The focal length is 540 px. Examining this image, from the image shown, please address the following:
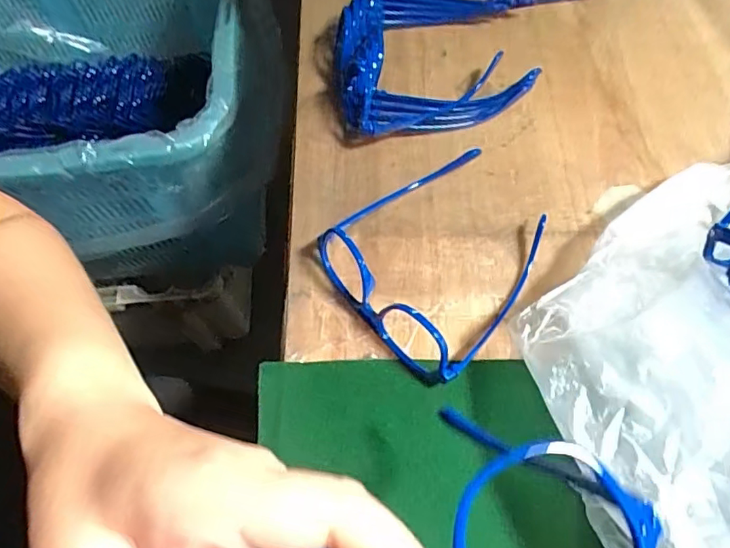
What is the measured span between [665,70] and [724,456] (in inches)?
13.03

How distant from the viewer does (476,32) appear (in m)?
0.45

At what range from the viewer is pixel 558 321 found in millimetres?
290

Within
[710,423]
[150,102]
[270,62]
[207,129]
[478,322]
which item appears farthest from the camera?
[150,102]

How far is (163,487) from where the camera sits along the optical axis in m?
0.14

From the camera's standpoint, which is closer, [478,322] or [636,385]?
[636,385]

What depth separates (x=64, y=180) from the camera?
572 mm

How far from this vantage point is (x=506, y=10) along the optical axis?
453 millimetres

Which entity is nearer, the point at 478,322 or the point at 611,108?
the point at 478,322

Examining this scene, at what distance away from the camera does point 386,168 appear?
0.40m

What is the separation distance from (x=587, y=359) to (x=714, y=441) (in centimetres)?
6.4

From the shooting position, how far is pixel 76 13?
2.843ft

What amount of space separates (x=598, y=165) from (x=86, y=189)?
506 millimetres

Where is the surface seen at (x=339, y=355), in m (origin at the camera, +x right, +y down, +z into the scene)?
(-0.015, 0.051, 0.338)

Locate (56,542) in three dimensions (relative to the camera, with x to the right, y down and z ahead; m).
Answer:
(-0.080, 0.070, 0.144)

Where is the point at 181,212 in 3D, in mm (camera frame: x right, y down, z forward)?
(-210, -71, 629)

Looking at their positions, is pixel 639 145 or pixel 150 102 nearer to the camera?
pixel 639 145

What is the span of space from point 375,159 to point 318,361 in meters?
0.15

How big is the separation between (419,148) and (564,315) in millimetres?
173

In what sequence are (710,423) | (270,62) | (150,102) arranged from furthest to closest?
(150,102) → (270,62) → (710,423)

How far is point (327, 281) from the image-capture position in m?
0.36

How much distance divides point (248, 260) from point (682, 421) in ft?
2.41

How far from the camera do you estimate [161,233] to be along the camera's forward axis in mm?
665
